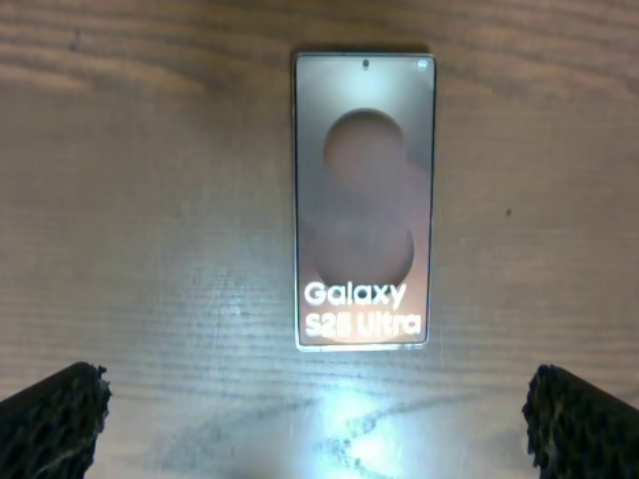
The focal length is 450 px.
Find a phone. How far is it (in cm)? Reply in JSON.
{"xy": [363, 92], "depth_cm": 23.3}
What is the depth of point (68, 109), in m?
0.234
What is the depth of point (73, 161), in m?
0.238
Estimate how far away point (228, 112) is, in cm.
24.0
